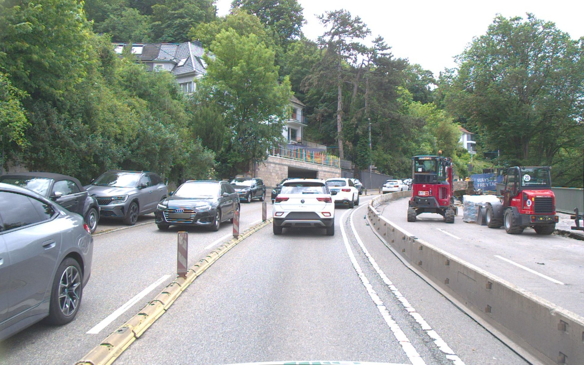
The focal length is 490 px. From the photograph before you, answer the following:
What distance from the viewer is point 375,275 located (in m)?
8.10

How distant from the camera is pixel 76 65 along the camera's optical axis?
55.3 feet

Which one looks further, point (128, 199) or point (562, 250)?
point (128, 199)

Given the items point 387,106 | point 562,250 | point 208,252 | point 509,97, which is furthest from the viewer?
point 387,106

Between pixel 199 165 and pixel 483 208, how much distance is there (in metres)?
17.3

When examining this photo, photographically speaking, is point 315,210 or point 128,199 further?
point 128,199

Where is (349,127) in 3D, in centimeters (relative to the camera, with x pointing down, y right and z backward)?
(-674, 712, -6686)

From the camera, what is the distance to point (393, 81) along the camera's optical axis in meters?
65.0

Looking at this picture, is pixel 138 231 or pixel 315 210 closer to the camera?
pixel 315 210

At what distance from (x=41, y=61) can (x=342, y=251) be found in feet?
34.1

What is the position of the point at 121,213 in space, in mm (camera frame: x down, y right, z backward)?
(985, -5307, -14834)

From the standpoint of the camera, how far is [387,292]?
270 inches

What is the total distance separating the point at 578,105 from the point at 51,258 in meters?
43.7

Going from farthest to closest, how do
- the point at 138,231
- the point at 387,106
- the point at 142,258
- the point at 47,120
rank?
the point at 387,106, the point at 47,120, the point at 138,231, the point at 142,258

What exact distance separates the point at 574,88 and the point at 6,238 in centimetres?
4339

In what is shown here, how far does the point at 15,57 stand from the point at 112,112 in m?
6.82

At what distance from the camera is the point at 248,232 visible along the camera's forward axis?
543 inches

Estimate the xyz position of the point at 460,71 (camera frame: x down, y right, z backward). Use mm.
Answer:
(-8545, 13530, -40713)

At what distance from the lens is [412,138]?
78.2 metres

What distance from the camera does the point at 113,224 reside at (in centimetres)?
1532

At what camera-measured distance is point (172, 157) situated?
28.8 m

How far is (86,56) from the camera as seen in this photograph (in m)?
16.8

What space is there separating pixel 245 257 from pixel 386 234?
14.3 feet
